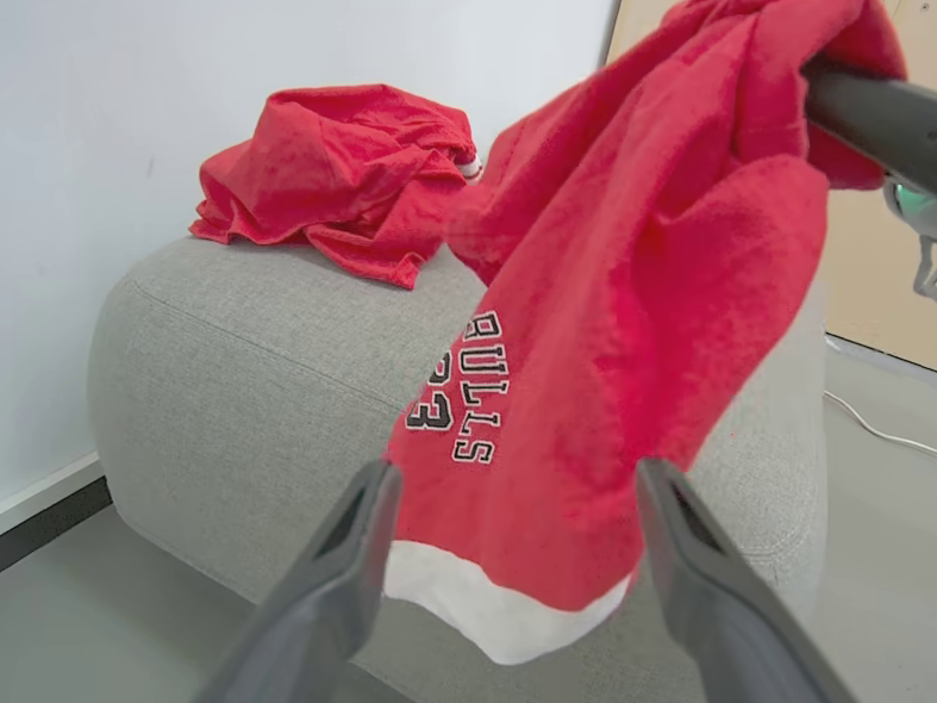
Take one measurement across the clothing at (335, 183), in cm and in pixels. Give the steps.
True size ≈ 12.6 cm
Endpoints: (319, 249), (359, 86)
Apparent size = √((359 − 319)² + (249 − 86)²) = 168 px
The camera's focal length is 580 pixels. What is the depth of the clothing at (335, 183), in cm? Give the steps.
Depth = focal length × true size / apparent size = 580 × 12.6 / 168 = 43.5 cm
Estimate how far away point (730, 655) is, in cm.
7.0
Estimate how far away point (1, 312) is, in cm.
47.4
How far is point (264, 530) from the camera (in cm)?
40.8
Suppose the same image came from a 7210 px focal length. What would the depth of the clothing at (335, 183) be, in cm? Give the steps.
Depth = focal length × true size / apparent size = 7210 × 12.6 / 168 = 540.8 cm
